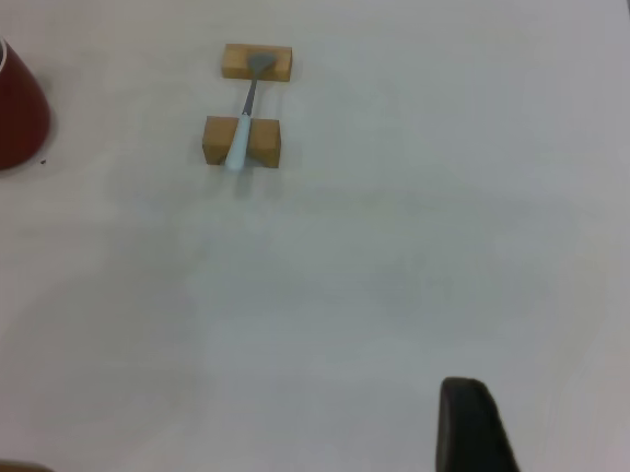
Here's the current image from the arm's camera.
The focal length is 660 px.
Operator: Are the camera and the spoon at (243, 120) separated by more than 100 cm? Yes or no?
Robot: No
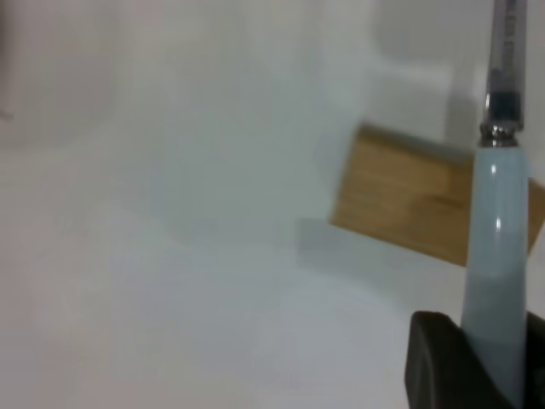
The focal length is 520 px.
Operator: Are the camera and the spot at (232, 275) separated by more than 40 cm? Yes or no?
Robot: No
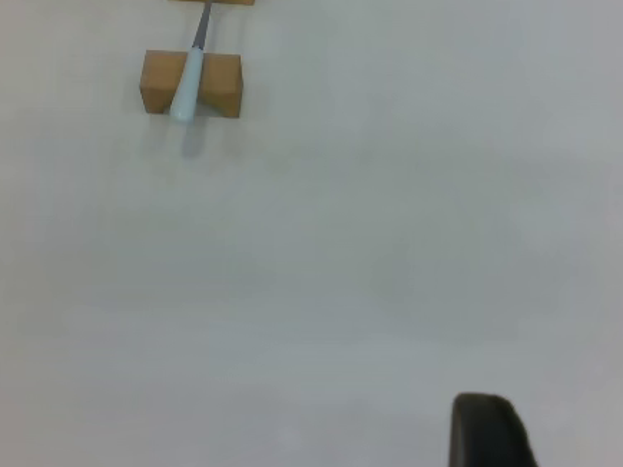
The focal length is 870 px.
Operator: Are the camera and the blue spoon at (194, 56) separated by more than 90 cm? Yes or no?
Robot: No
